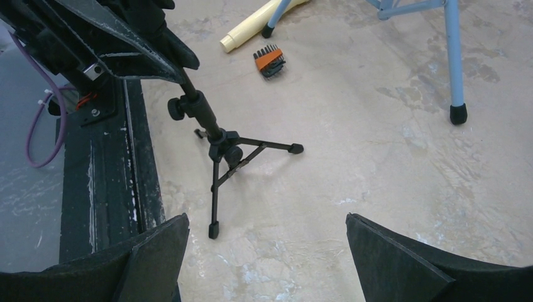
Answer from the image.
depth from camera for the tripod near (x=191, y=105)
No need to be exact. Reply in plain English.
About 255 mm.

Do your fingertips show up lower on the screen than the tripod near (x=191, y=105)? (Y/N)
Y.

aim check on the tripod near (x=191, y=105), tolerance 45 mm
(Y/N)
N.

